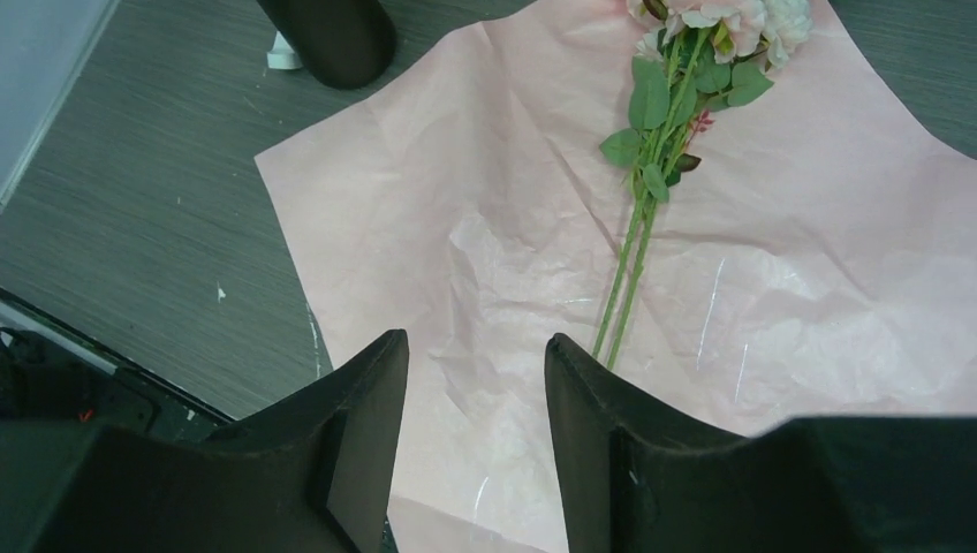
1. If the flower near (788, 25) is struck on the side facing toward the black vase near (336, 31), which way does it get knocked from the camera's view, right or left?
A) right
B) left
A
2. To keep the flower near (788, 25) in view, which half of the photo should you cover, the left or right?
A) left
B) right
A
